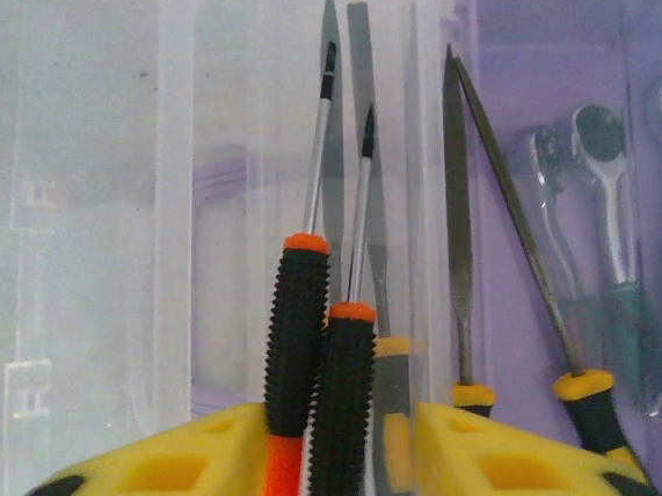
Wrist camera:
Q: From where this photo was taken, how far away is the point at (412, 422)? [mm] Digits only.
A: 133
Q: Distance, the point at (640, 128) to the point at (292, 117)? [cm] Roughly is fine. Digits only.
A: 18
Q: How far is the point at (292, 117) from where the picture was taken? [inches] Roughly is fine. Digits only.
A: 9
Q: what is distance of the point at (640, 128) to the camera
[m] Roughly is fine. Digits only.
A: 0.23
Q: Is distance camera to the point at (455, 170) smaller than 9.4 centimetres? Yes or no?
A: no
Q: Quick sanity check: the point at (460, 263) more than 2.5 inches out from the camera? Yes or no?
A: yes
